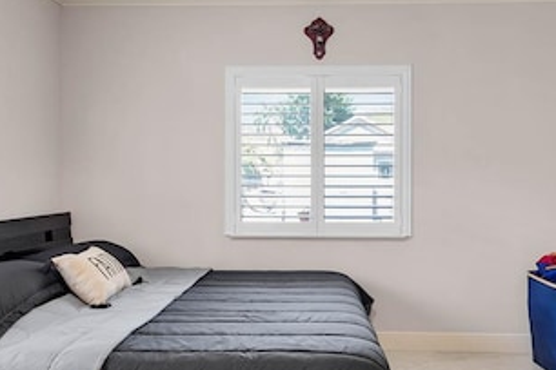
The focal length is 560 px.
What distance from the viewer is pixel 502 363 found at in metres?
3.84

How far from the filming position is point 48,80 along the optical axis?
4.10 meters

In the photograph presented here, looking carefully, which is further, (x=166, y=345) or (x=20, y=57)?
(x=20, y=57)

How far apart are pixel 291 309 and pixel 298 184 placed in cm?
145

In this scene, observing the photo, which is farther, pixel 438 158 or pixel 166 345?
pixel 438 158

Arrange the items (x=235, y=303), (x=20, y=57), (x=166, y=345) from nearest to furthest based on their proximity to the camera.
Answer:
(x=166, y=345)
(x=235, y=303)
(x=20, y=57)

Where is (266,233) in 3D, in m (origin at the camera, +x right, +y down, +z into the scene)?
(-0.08, 0.36, 4.19)

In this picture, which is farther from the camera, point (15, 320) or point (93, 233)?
point (93, 233)

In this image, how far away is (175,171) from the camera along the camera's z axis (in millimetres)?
4246

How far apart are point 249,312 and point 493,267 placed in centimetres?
215

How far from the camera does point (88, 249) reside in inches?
137

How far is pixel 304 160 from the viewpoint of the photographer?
13.7 ft

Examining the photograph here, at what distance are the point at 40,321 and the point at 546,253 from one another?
133 inches

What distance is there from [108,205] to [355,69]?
213cm

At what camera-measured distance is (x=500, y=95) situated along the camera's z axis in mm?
4051

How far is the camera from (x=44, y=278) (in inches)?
115

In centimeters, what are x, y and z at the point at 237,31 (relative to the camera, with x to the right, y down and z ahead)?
(-30, -116, 419)

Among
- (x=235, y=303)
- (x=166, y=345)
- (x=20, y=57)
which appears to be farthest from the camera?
(x=20, y=57)

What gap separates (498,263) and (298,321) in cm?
212

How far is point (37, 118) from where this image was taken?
3.94 metres

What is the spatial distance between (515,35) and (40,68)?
11.3ft

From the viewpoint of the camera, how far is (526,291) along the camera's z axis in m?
4.05

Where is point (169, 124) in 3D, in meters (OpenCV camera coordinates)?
(-0.81, -0.46, 4.24)
